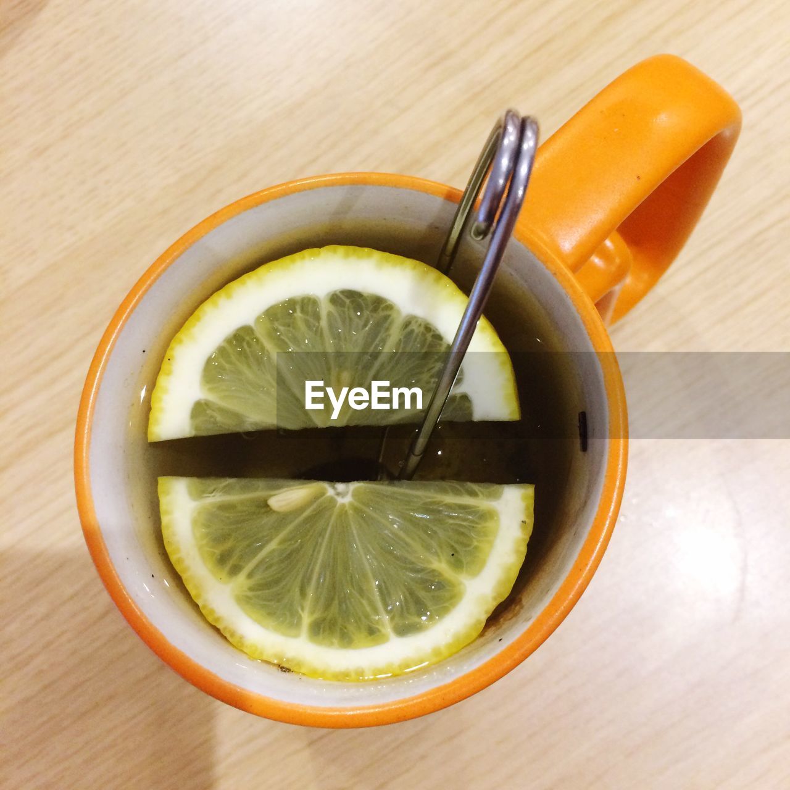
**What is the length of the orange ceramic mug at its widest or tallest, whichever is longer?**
Roughly 4.9 in

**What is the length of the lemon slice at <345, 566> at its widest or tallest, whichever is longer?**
Roughly 2.3 in

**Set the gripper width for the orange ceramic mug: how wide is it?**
Roughly 3.1 in

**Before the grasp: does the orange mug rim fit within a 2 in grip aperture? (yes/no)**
No

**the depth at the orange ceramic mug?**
Roughly 6.5 in

